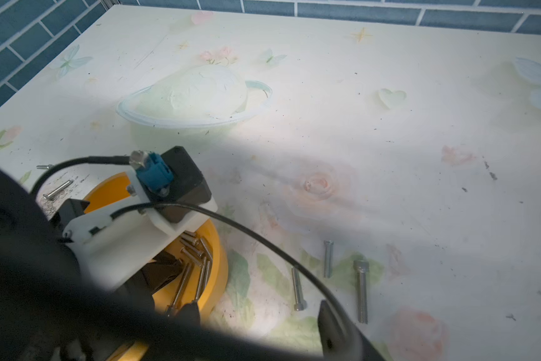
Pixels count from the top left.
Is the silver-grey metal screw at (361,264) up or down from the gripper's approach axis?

down

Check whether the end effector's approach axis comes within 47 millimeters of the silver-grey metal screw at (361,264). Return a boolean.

false

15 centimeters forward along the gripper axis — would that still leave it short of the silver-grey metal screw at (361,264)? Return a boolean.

false

